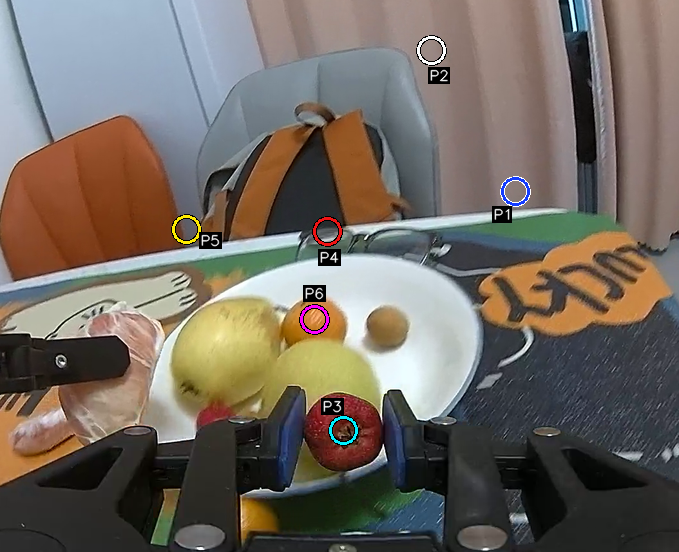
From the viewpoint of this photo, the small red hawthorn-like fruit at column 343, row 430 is 4.7 inches away.
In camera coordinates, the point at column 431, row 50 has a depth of 52.9 inches.
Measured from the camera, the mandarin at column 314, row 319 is 11.8 inches away.
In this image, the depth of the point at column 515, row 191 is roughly 59.3 inches.
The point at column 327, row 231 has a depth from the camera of 18.5 inches.
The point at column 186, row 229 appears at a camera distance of 46.1 inches.
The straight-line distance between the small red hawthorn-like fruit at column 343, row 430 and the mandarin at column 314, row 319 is 7.2 inches.
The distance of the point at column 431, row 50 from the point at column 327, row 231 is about 44.4 inches.
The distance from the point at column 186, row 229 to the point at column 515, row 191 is 40.9 inches.
